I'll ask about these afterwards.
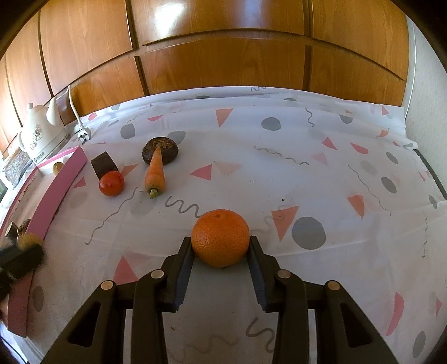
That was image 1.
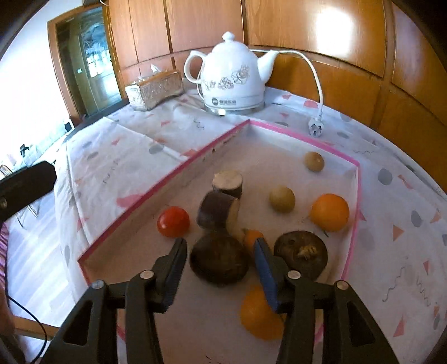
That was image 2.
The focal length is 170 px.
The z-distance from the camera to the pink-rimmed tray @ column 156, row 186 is 6.6 in.
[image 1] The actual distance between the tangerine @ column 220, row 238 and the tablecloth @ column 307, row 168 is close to 5.3 in.
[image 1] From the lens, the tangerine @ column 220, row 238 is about 3.9 in away.
